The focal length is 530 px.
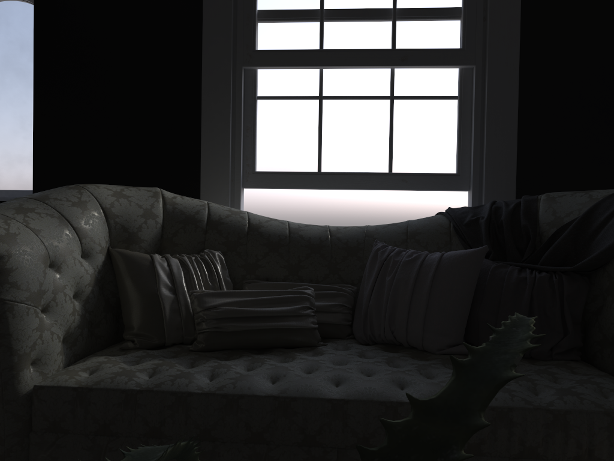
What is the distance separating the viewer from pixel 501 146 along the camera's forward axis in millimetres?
3044

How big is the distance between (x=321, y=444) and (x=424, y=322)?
0.71 meters

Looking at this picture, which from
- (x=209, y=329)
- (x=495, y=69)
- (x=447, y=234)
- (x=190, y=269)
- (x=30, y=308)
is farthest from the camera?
(x=495, y=69)

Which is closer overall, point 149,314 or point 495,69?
point 149,314

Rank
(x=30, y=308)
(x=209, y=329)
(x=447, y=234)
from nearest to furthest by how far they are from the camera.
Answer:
(x=30, y=308) → (x=209, y=329) → (x=447, y=234)

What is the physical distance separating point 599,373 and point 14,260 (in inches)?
81.2

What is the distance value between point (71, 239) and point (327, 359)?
1.12m

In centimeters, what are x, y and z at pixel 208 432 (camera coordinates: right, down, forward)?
(-31, 60, 167)

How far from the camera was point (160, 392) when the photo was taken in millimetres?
1689

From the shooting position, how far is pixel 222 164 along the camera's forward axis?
3170 mm

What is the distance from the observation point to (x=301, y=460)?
5.36 feet

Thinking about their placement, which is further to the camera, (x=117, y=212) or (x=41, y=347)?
(x=117, y=212)

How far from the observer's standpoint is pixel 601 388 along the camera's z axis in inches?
67.3

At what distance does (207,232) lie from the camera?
261 centimetres

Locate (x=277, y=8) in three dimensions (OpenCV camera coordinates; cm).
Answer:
(-18, -139, 318)

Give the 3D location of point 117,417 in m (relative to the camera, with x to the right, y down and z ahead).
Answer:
(-0.60, 0.56, 1.69)

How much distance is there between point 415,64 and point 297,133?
31.4 inches

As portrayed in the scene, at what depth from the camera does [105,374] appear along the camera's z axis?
69.8 inches

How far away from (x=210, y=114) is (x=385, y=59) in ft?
3.57

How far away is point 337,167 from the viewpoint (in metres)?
3.23

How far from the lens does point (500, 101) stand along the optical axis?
3041 millimetres

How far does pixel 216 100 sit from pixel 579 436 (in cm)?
252

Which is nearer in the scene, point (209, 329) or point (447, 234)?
point (209, 329)
